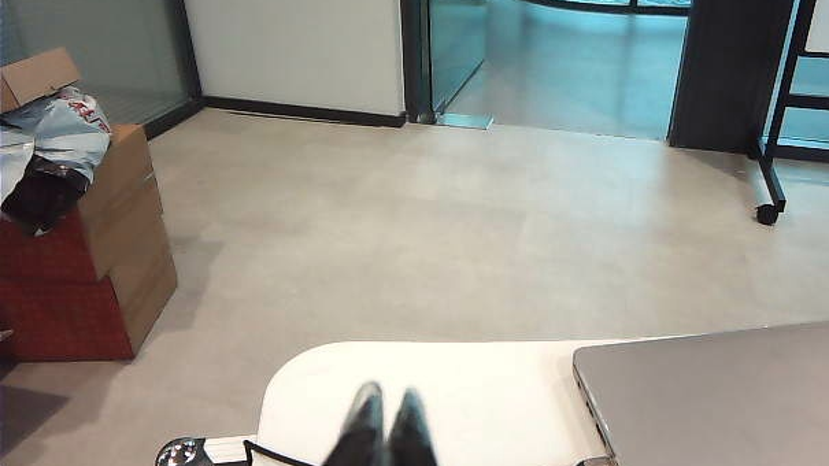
### gap between jaw tips and the laptop? No need to be exact. Use a full sentence.
Distance from the claw tips to the laptop is estimated at 35 cm.

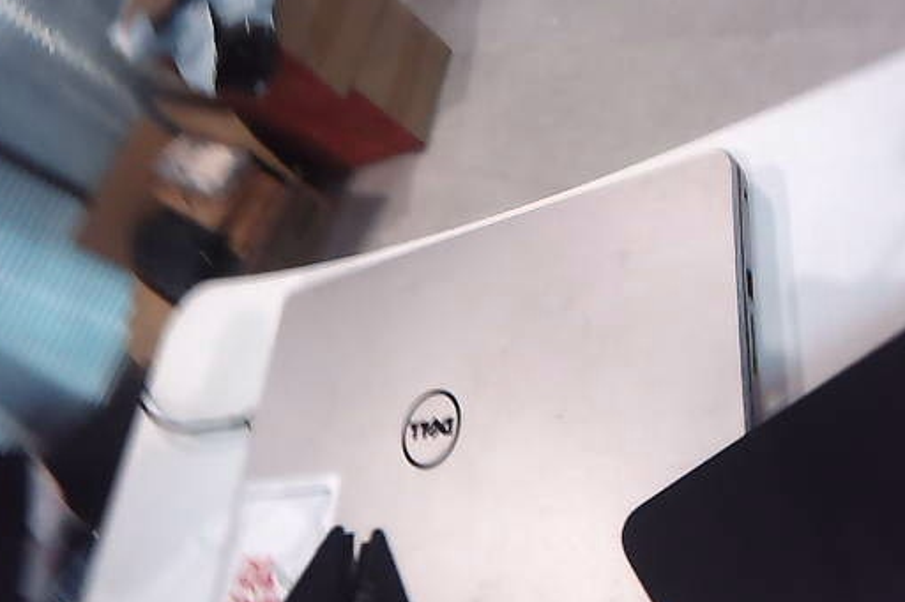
### gap between jaw tips and the black phone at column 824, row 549? No need to be exact. Use a full sentence.
Distance from the claw tips to the black phone is estimated at 21 cm.

